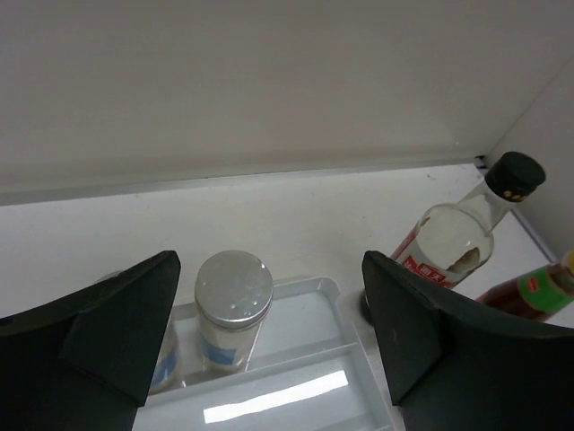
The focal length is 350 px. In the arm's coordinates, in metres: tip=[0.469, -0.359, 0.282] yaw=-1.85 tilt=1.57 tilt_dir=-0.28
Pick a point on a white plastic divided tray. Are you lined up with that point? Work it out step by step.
White plastic divided tray: at (308, 379)
Going straight down, the gripper lands at: (225, 398)
Gap right in the image ~ 0.084 m
Gap up in the image ~ 0.021 m
Image right, in the arm's axes = (cos(yaw), sin(yaw)) = (cos(-1.85), sin(-1.85)) = (-0.276, -0.961)
Image up, in the arm's axes = (-sin(yaw), cos(yaw)) = (0.961, -0.276)
Move = gap right * image right + gap up * image up = 0.084 * (-0.276, -0.961) + 0.021 * (0.961, -0.276) = (-0.003, -0.087) m
New position = tip + move = (0.469, -0.359) + (-0.003, -0.087) = (0.466, -0.446) m
Distance to move = sqrt((-0.003)**2 + (-0.087)**2) = 0.087 m
Lined up (within 0.02 m)? 0.087 >= 0.02, so no
